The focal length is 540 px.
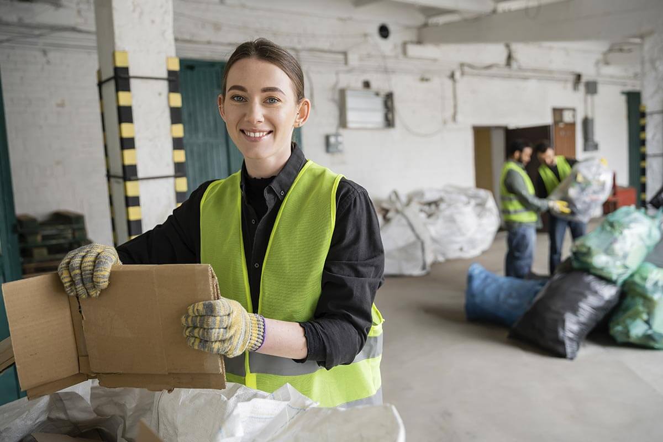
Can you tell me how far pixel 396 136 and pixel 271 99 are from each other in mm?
6956

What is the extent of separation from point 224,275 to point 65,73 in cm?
482

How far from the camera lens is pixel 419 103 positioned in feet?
27.5

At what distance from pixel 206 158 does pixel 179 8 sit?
1.72 meters

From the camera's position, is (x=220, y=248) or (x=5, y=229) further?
(x=5, y=229)

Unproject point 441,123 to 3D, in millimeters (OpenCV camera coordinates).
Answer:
(1758, -1556, 8641)

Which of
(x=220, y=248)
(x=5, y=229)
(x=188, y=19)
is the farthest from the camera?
(x=188, y=19)

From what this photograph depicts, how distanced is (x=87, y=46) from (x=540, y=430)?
208 inches

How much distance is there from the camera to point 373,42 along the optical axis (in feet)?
25.8

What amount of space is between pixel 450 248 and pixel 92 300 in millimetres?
6492

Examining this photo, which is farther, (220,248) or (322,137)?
(322,137)

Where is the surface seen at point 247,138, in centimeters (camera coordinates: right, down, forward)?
(-21, -21, 138)

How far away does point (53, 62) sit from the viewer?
5.29 m

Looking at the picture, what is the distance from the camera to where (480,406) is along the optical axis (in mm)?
3098

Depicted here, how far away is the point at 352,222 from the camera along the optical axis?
132 centimetres

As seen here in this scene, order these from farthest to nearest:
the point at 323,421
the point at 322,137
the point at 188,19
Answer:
1. the point at 322,137
2. the point at 188,19
3. the point at 323,421

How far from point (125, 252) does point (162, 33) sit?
231 centimetres

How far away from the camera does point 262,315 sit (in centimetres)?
137

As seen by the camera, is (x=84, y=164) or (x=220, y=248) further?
(x=84, y=164)

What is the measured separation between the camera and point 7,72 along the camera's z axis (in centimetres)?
505

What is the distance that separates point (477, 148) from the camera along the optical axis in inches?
418

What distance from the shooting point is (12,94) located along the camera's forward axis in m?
5.08

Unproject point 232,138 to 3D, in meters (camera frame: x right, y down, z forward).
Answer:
(-0.27, -0.22, 1.47)
